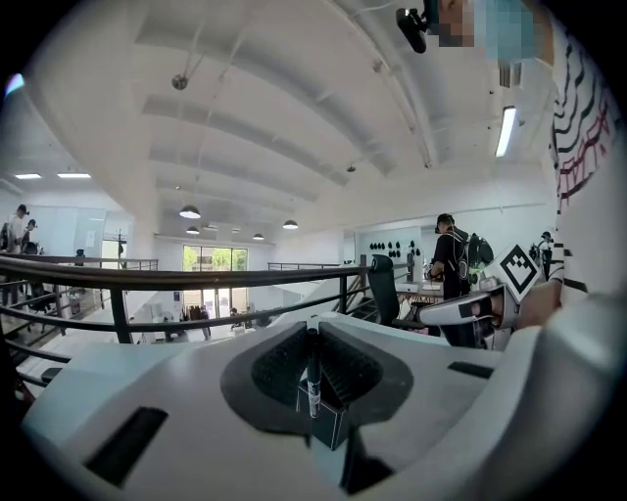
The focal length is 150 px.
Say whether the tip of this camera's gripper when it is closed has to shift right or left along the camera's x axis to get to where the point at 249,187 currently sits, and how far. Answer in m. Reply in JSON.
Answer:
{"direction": "left", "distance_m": 2.254}

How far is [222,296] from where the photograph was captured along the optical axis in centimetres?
671.2

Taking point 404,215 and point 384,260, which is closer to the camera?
point 384,260

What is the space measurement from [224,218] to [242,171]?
273.7 cm

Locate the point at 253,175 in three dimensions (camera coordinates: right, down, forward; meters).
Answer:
(-1.924, -2.428, 4.316)

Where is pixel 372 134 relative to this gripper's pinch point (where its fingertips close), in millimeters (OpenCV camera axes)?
(1332, -2652, 2574)

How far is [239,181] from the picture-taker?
4345 millimetres

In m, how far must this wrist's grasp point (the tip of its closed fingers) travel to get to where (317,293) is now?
3.205

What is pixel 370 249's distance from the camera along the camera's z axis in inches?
248.98

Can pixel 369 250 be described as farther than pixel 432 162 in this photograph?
Yes

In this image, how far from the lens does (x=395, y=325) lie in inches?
39.18

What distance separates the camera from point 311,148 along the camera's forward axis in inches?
132.82

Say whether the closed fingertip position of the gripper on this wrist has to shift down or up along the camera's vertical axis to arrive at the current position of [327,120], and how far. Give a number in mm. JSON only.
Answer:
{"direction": "up", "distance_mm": 2507}

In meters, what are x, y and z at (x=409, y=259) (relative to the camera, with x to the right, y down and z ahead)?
(2.537, 0.248, 3.511)

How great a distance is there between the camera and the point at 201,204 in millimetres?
4876

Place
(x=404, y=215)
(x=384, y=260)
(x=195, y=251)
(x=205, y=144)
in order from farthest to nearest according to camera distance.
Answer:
(x=195, y=251) → (x=404, y=215) → (x=205, y=144) → (x=384, y=260)

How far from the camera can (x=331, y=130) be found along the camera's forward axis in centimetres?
273.5

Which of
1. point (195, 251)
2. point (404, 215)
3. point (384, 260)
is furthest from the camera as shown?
point (195, 251)

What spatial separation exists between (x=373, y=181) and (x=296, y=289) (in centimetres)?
556.1

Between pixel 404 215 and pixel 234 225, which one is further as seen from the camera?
pixel 234 225

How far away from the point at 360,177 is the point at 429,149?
93.15 inches

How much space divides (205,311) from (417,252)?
32.629 feet

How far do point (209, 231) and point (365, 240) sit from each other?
6998mm

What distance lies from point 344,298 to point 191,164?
4956 mm

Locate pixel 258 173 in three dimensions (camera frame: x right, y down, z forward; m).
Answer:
(-1.763, -2.488, 4.325)

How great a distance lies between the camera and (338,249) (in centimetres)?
549.3

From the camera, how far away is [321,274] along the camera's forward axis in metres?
1.049
